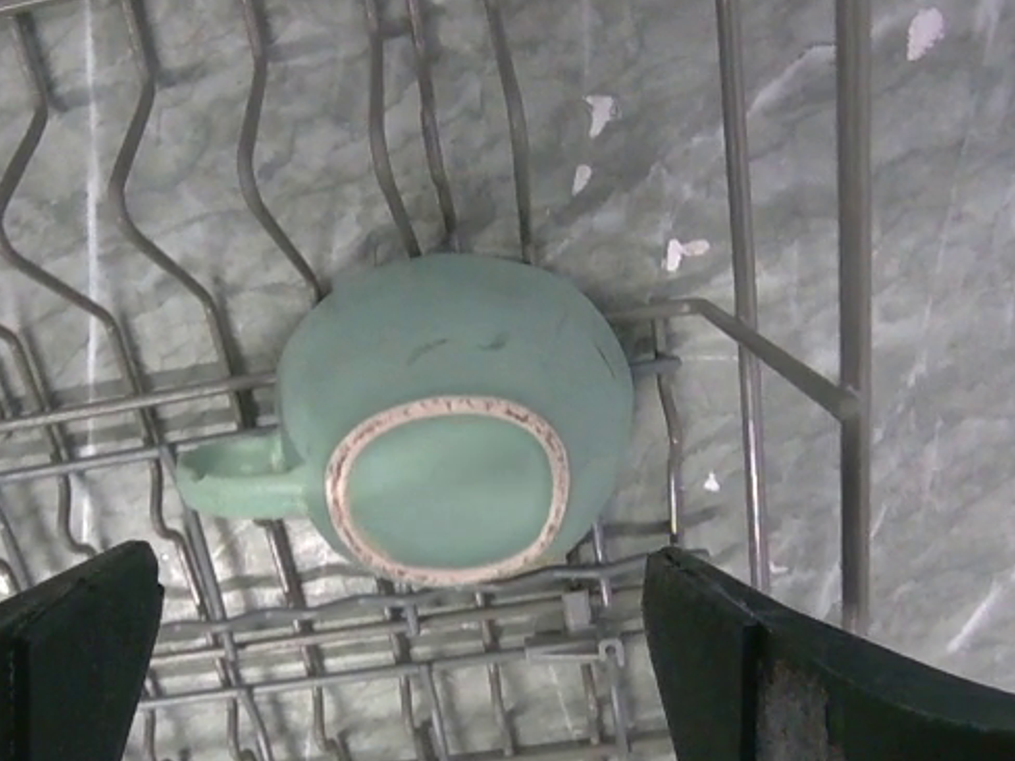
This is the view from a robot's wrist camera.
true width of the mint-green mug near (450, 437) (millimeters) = 86
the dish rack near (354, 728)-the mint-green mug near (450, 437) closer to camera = mint-green mug
